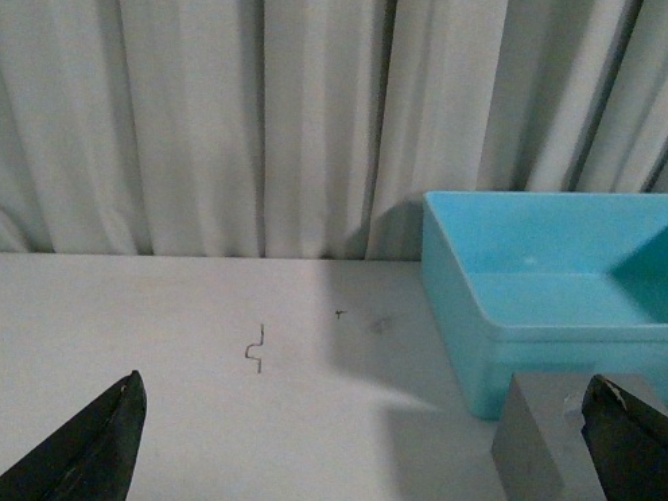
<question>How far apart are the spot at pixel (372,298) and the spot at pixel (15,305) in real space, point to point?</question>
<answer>380 mm</answer>
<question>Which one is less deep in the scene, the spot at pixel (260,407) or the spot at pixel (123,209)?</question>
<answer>the spot at pixel (260,407)</answer>
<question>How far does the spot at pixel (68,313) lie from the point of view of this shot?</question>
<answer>537 mm</answer>
